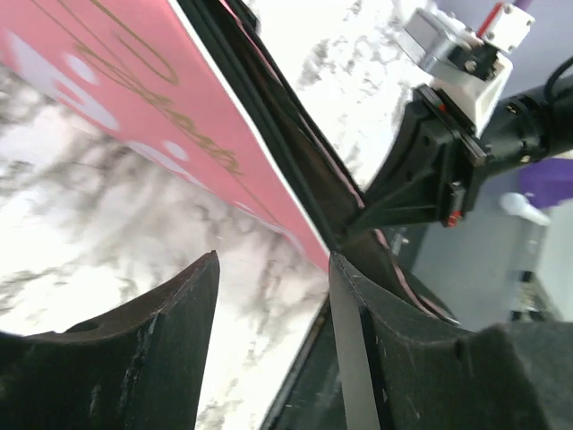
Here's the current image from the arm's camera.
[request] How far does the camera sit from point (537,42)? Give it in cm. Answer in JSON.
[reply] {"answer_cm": 68.9}
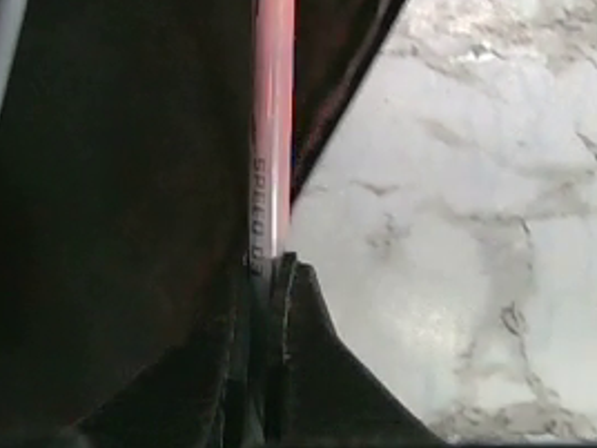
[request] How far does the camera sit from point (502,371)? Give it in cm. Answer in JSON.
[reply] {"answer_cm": 33.4}
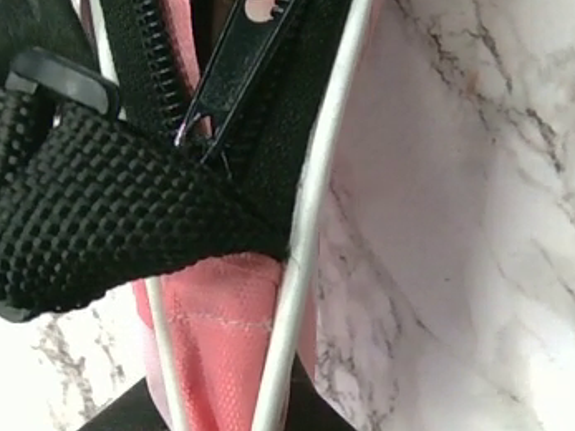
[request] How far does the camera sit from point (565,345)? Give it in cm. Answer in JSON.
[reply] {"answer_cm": 27.9}
